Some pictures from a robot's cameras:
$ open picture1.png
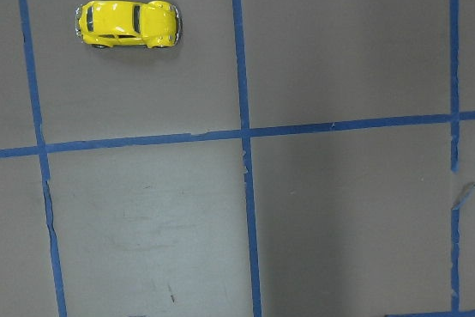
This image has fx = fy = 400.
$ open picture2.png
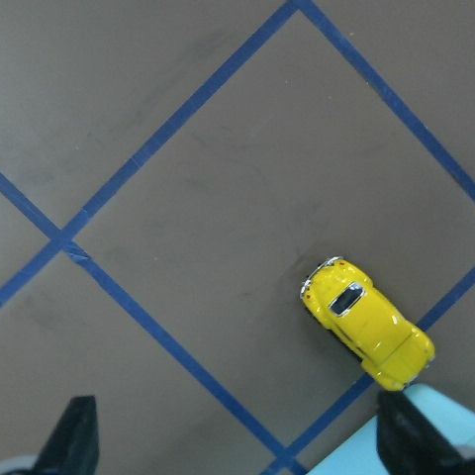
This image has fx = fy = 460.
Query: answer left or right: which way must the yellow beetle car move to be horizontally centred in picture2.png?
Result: left
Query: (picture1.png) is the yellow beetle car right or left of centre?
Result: left
